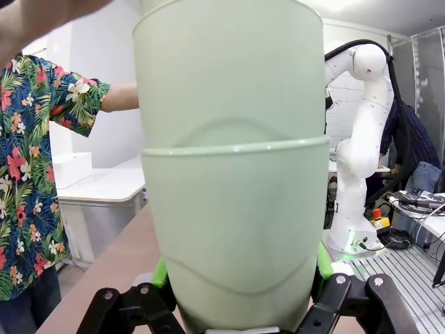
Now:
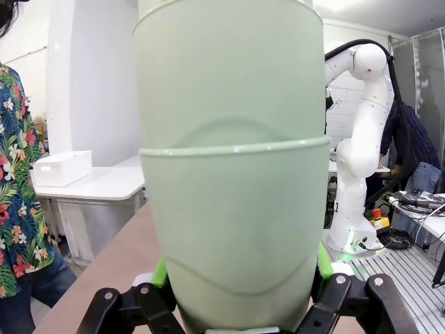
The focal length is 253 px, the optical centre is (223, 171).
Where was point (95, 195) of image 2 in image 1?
[96, 196]
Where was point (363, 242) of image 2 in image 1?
[364, 242]
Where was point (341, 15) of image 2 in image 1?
[341, 15]
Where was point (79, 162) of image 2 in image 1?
[80, 163]
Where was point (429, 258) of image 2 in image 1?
[429, 258]
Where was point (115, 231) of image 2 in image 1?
[116, 232]
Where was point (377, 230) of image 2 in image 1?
[378, 230]
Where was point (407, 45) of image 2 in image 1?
[407, 44]
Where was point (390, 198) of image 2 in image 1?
[390, 198]
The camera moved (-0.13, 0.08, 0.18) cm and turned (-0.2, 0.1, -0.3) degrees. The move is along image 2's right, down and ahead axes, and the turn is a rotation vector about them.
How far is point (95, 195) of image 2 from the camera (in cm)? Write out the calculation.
In image 1: (96, 196)
Lens distortion: too large to triangulate
Estimated depth ≈ 110.1 cm
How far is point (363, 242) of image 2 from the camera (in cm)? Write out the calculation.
In image 1: (364, 242)
Lens distortion: too large to triangulate
Estimated depth ≈ 80.9 cm
